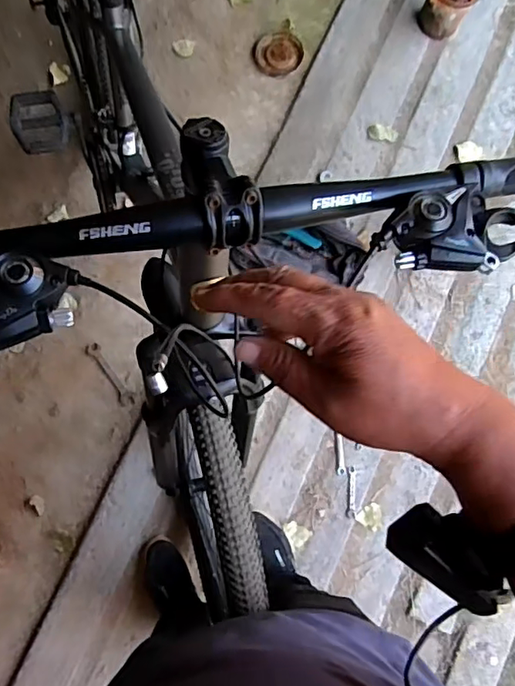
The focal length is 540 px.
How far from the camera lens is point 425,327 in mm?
1333

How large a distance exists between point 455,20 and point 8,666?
1.86 meters

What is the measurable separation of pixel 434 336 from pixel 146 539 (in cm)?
83.2

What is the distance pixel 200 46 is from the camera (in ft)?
4.71

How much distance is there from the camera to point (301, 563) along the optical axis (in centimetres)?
118.3

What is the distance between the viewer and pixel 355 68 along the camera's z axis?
57.36 inches

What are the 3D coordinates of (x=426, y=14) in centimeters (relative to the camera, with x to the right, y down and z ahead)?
(43.0, -83.6, 148.8)

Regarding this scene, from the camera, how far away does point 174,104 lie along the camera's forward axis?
1425mm

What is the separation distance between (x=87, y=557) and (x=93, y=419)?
1.051 ft

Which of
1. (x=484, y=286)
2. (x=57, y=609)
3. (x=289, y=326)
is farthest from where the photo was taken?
(x=484, y=286)

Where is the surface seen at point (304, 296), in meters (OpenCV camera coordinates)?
(0.024, -0.023, 0.286)

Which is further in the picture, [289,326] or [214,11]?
[214,11]

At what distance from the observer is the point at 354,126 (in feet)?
4.74

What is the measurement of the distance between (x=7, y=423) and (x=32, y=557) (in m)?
0.32

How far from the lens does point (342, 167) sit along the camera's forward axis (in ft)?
4.68

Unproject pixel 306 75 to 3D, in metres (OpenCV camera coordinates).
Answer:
(0.122, -0.680, 1.458)

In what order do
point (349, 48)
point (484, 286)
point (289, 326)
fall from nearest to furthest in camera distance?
point (289, 326), point (484, 286), point (349, 48)

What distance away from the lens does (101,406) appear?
1.28 metres

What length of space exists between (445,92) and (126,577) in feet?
4.79

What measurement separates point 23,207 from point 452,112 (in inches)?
44.18

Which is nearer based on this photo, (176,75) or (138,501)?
(138,501)

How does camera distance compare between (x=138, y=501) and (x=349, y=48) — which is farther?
(x=349, y=48)

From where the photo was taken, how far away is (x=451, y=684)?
116.0 cm
